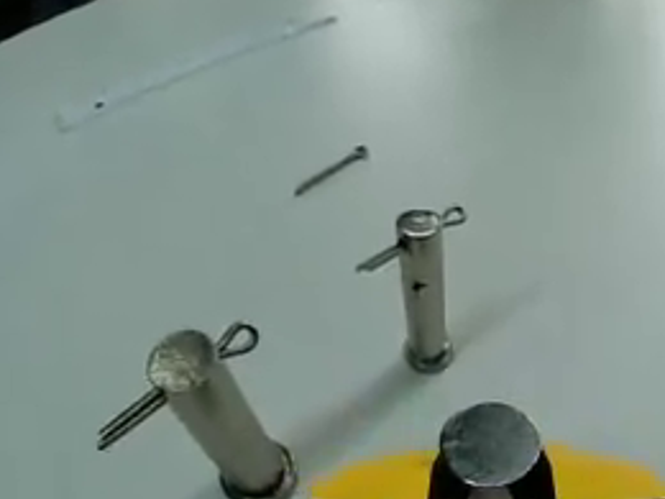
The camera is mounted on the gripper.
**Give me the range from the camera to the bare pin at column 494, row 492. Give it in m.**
0.093m

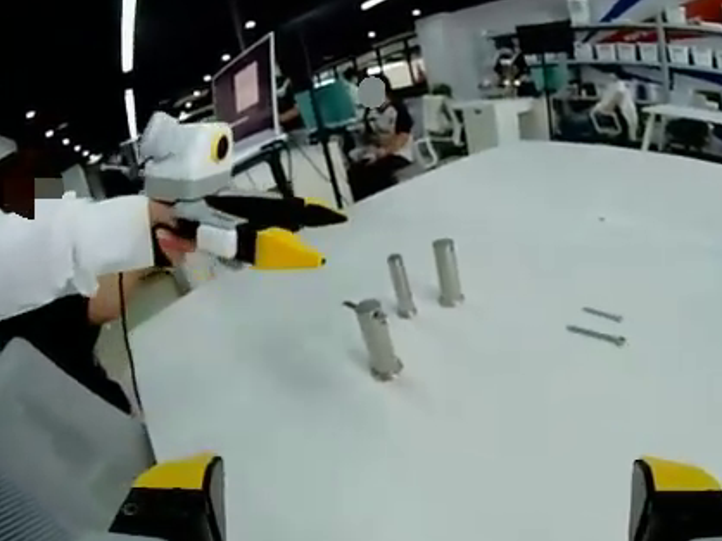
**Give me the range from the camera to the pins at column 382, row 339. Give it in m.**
0.268m

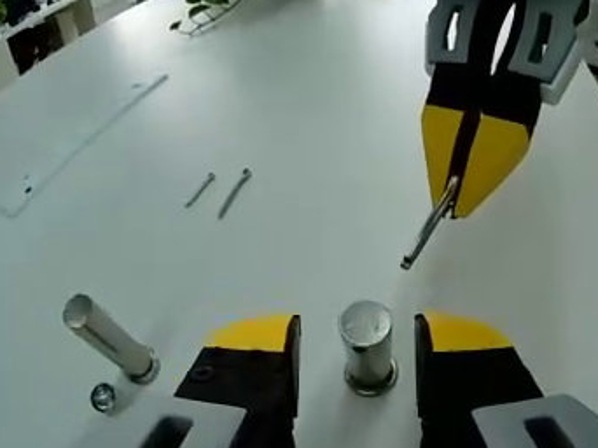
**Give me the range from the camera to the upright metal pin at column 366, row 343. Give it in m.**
0.126m

